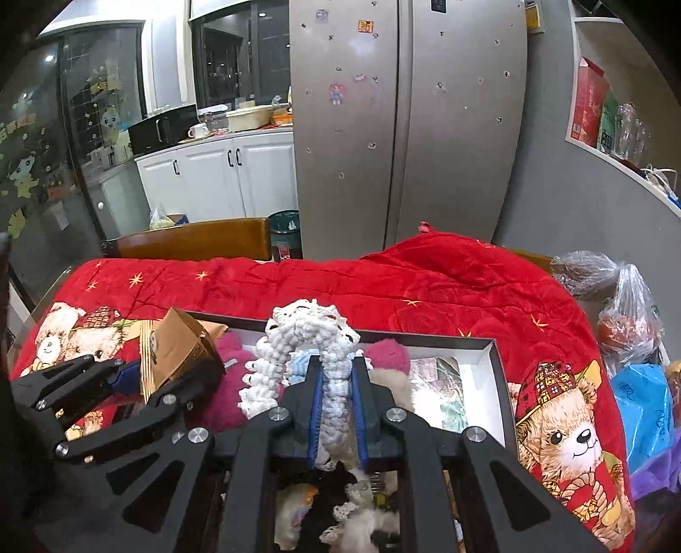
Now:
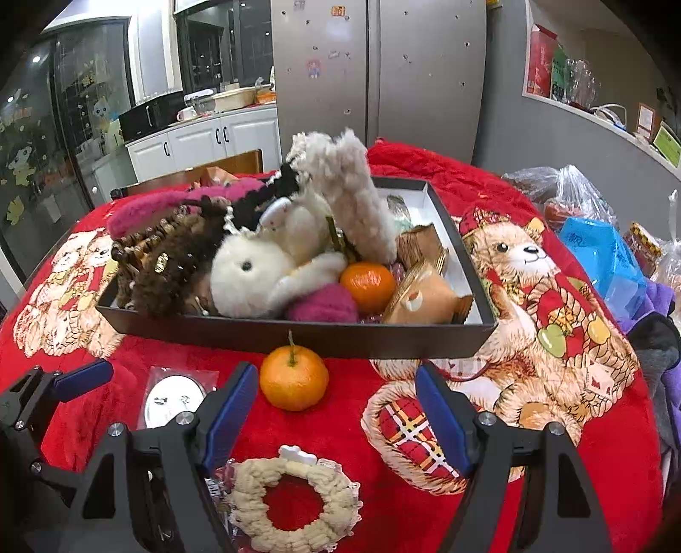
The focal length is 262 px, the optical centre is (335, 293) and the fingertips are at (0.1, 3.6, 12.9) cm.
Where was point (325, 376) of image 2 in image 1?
out of view
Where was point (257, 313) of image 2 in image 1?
out of view
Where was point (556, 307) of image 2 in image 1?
[583, 502]
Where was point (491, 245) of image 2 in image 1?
[546, 434]
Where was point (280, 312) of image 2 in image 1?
out of view
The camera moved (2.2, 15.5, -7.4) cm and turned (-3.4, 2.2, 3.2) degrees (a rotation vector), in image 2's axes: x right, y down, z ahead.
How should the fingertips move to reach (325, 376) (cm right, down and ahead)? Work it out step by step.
Match in image 1: out of view, so can't triangulate
Estimated depth ~ 14.4 cm
Right of the camera = (x - centre x) * depth / focal length = (325 - 335) * 14.4 / 262 = -0.5 cm
Down from the camera = (y - centre y) * depth / focal length = (376 - 293) * 14.4 / 262 = 4.6 cm
From the fingertips = (right, down, depth) - fingertips = (-0.5, 4.6, 14.4) - (0.1, 3.6, 12.9) = (-0.6, 1.0, 1.5) cm
Would the fingertips close on that exact spot? maybe
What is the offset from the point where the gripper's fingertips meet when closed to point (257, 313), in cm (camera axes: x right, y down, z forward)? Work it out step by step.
Match in image 1: out of view, so can't triangulate
Estimated depth ~ 14.5 cm
Right of the camera ~ -4.5 cm
Down from the camera ~ 1.1 cm
From the fingertips = (right, down, depth) - fingertips = (-4.5, 1.1, 14.5) - (0.1, 3.6, 12.9) = (-4.6, -2.5, 1.6) cm
Would the fingertips close on that exact spot? no
